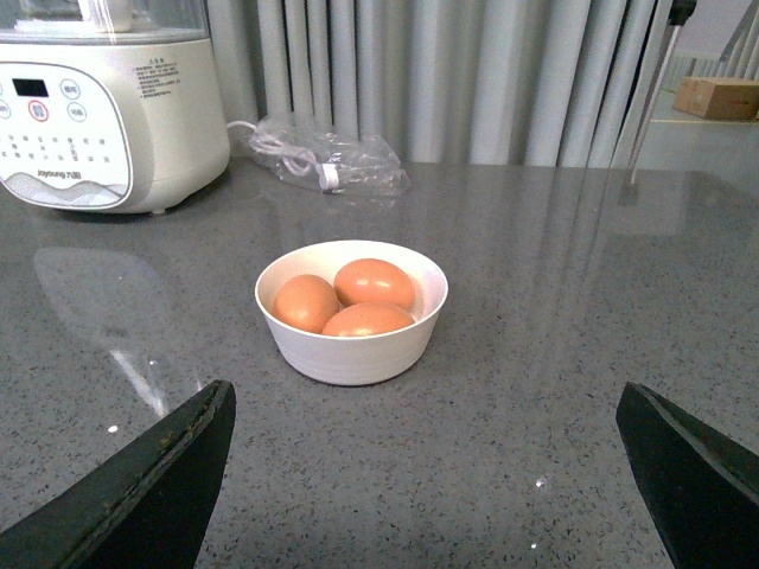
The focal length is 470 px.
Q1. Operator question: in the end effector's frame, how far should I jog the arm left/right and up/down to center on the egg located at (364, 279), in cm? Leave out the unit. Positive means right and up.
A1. (-2, -8)

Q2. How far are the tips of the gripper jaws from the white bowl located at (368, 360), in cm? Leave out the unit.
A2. 16

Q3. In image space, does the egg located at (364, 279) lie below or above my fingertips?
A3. above

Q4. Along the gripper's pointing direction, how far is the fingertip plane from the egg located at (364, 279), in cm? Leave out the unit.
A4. 20

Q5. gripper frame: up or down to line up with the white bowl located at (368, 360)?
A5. down

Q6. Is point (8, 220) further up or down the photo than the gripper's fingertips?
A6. up

